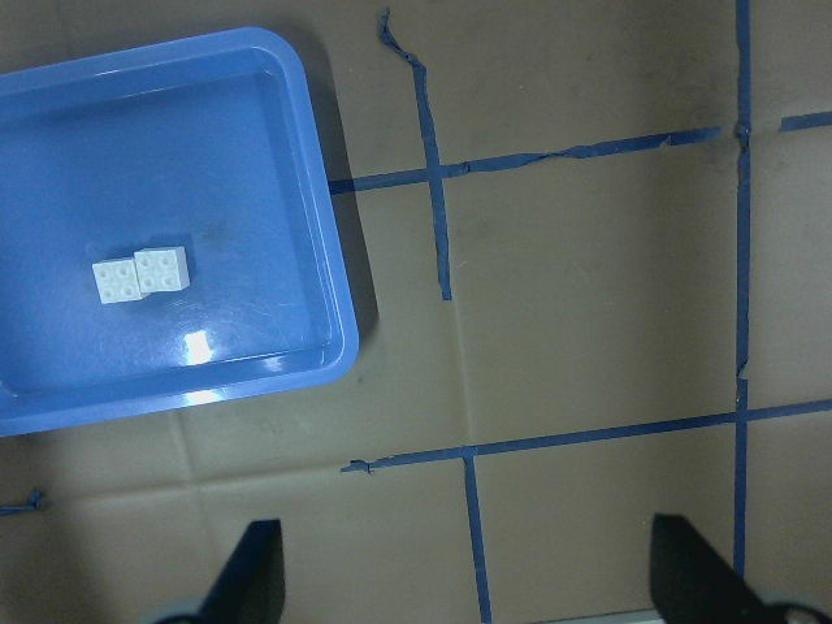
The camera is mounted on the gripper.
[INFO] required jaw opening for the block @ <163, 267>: 0.035 m
